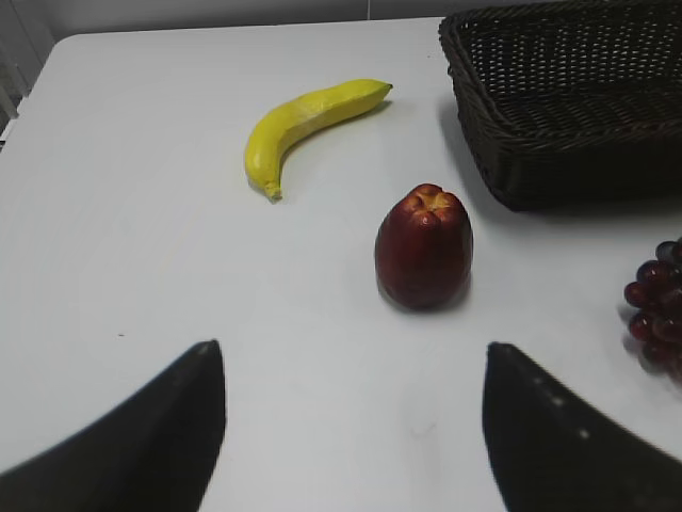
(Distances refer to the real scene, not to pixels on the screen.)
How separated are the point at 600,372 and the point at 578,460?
323 mm

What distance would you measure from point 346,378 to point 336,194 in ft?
0.589

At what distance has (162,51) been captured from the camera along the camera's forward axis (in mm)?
643

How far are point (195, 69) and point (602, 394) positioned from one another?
20.79 inches

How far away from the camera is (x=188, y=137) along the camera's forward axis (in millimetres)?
534

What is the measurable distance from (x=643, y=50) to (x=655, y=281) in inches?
11.05

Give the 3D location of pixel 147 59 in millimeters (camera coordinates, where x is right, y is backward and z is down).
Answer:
(-232, -632, -215)

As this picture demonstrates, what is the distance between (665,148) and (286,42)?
0.440m

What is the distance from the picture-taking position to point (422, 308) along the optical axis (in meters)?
0.394

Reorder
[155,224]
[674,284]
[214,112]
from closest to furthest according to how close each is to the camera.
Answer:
[674,284] < [155,224] < [214,112]

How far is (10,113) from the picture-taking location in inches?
22.25

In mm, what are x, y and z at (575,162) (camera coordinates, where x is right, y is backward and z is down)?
(178, -399, -57)

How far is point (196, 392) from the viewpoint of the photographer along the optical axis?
0.099 metres

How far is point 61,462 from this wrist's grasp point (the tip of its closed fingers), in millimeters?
63

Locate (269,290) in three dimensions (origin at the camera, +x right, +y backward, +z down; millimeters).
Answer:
(-56, -408, 41)

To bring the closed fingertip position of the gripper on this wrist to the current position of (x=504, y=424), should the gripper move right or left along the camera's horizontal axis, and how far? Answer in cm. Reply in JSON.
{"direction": "right", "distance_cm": 3.0}

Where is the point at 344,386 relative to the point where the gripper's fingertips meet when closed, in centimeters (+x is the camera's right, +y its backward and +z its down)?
(0.0, -23.4, 6.8)

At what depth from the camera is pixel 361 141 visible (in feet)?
1.723

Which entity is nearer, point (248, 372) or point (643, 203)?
point (248, 372)

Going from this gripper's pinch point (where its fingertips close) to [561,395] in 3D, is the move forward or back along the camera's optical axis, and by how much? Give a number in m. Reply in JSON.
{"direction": "back", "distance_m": 0.028}

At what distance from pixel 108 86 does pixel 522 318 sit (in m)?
0.502

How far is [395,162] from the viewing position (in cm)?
50.4

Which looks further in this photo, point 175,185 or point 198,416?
point 175,185

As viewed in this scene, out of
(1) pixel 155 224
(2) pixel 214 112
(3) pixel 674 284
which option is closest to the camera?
(3) pixel 674 284

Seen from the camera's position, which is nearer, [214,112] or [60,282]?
[60,282]

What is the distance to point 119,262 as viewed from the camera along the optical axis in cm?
42.9

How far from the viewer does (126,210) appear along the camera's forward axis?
46.8cm
